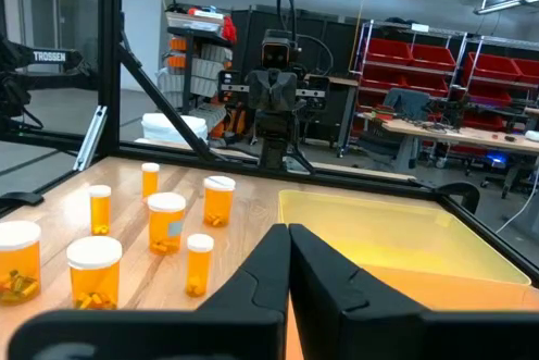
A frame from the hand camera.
Imagine someone sliding the small bottle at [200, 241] over to the cap at [9, 235]. Right or left, in the image? Answer: Left
Based on this camera view, which vertical direction (up or down) moves the gripper toward the small bottle? Answer: Down
Is 10 in forward too far, in the sense that the gripper's fingertips would go past the small bottle? (Y/N) Answer: Y
